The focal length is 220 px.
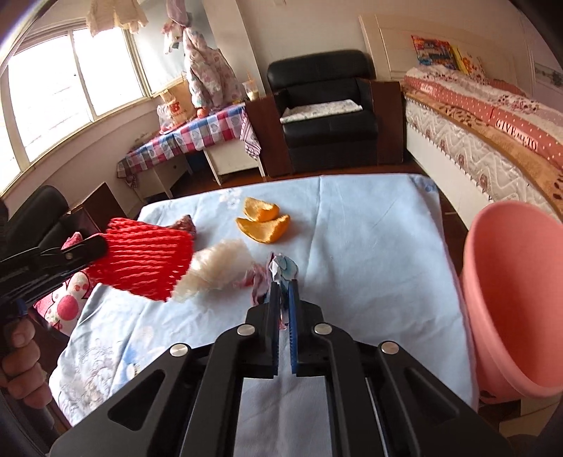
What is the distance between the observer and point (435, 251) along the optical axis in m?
0.174

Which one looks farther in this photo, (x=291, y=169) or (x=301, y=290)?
(x=291, y=169)

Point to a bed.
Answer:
(492,115)

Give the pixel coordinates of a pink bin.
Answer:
[510, 299]

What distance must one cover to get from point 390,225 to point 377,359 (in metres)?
0.194

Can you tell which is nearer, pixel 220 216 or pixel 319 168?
pixel 220 216

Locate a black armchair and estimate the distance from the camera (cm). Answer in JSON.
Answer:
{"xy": [331, 129], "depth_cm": 111.8}

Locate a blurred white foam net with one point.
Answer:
(218,266)

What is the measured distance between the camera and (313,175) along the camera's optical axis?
1345 millimetres

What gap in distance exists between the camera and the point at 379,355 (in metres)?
0.063

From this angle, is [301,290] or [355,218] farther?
[355,218]

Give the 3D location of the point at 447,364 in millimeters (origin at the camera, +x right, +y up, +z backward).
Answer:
(123, -99, -103)

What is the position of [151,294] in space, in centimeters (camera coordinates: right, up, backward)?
(-8.9, -4.2, -12.3)

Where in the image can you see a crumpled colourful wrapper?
[282, 266]

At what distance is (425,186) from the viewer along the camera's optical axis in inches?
9.92

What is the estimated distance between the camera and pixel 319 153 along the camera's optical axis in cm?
124.9

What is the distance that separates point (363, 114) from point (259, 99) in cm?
60.3

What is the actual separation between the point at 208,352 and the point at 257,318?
2.7cm

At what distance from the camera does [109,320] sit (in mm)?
223

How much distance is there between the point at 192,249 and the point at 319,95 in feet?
5.344

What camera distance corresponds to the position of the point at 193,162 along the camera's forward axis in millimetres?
1978

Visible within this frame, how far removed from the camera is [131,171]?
1512mm
